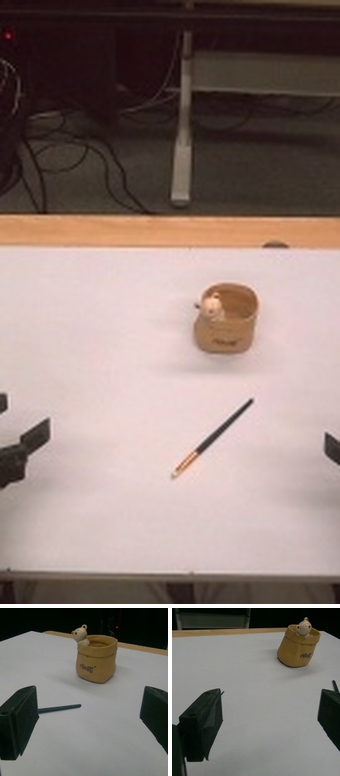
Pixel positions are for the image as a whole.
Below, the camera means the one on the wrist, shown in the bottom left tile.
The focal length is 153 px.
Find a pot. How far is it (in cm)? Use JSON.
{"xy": [96, 659], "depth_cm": 28.1}
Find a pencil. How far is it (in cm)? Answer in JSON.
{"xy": [59, 709], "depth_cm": 25.7}
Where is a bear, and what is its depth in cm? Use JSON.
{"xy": [80, 634], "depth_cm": 27.9}
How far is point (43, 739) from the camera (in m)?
0.21
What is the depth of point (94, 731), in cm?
21.8
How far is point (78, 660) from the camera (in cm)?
31.3
